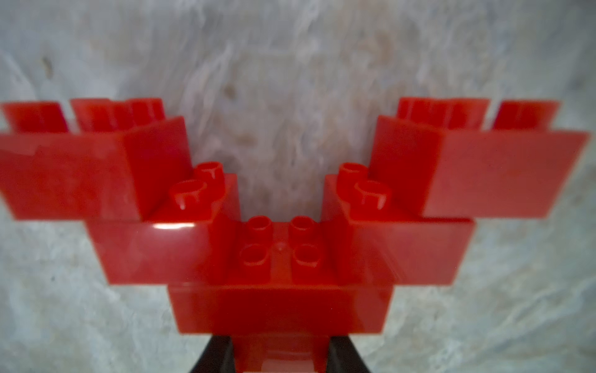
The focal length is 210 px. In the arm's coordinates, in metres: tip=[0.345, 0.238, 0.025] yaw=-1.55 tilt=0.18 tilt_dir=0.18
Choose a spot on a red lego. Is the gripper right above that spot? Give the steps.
Red lego: at (280, 285)
Spot straight below the gripper: (286, 306)
Gap right in the image ≈ -0.001 m
Gap up in the image ≈ 0.034 m
Image right, in the arm's axes = (cos(yaw), sin(yaw)) = (cos(-1.55), sin(-1.55)) = (0.021, -1.000)
Image up, in the arm's axes = (-sin(yaw), cos(yaw)) = (1.000, 0.021)
Move = gap right × image right + gap up × image up = -0.001 × (0.021, -1.000) + 0.034 × (1.000, 0.021) = (0.034, 0.002) m
Goal = tip + move = (0.345, 0.238) + (0.034, 0.002) = (0.379, 0.240) m
Distance to move = √(0.034² + 0.002²) = 0.034 m
Lined up (within 0.02 m)? 0.034 ≥ 0.02, so no
